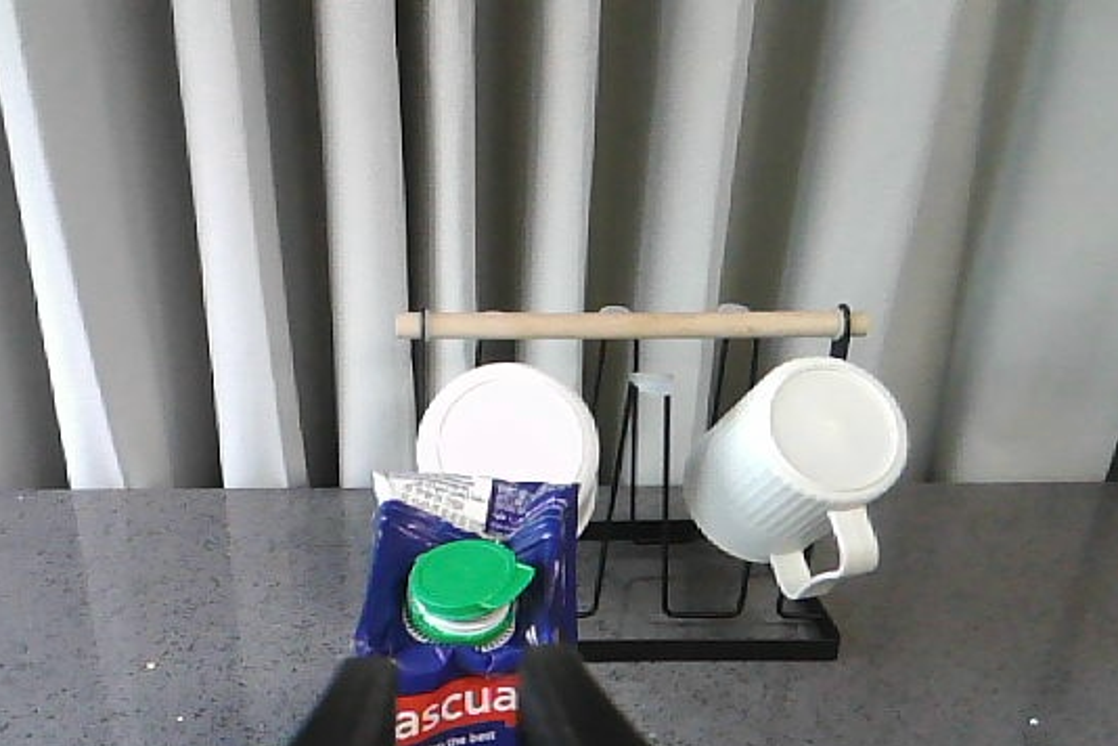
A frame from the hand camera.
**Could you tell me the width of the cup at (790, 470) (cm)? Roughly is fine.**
11 cm

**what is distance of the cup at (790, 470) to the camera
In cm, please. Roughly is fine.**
47 cm

